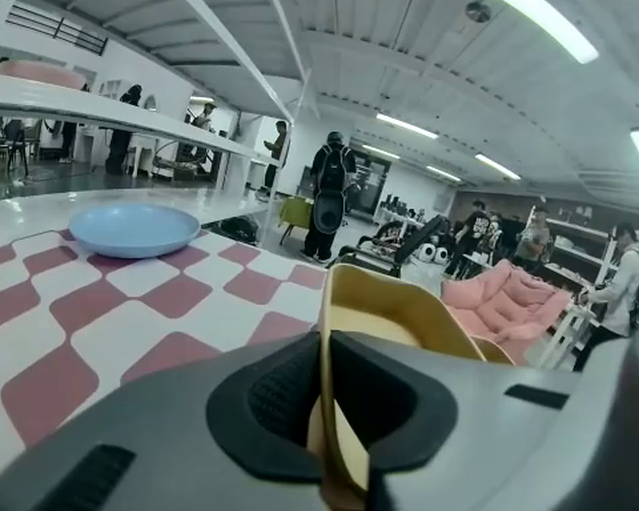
From where the picture was taken, the point at 284,220 is about 2.48 m away.
The camera's distance to the point at 334,71 comes out to 2.55 m.
Checking the point at 370,216 against the point at 306,225, the farther from the camera turns out to be the point at 370,216.
